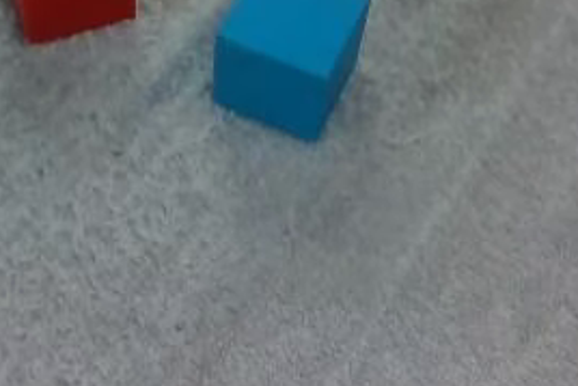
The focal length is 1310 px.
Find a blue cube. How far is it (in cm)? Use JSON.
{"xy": [290, 33], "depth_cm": 43.2}
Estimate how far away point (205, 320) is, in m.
0.42
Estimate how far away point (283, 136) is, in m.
0.46
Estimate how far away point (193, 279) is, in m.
0.42
